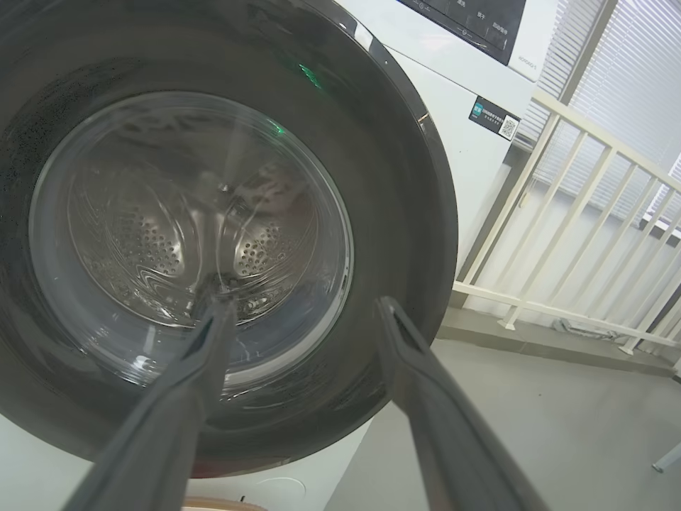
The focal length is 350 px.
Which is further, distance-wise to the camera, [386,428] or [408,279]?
[386,428]

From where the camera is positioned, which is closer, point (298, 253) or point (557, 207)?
point (298, 253)

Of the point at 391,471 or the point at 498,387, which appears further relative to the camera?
the point at 498,387

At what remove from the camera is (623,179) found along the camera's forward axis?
1680 millimetres

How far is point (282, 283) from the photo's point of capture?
416 millimetres

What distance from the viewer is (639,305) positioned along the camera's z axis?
6.665 ft

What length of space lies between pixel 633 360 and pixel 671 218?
792mm

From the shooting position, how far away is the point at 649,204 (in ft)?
5.911

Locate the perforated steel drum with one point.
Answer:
(167,241)

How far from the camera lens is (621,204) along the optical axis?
1.763 metres

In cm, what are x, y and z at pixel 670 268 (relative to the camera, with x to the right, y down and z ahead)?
(187.5, 7.4, 199.3)

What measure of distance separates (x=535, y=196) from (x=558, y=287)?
51.2 centimetres

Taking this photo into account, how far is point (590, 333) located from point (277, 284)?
2201 millimetres

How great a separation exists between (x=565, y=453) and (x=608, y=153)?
1293 millimetres

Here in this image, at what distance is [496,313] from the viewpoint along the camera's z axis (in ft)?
5.877

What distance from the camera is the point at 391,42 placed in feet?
1.103

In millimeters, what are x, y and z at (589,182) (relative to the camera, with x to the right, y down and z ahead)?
(1147, -338, 1649)

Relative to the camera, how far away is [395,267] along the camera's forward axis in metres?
0.386
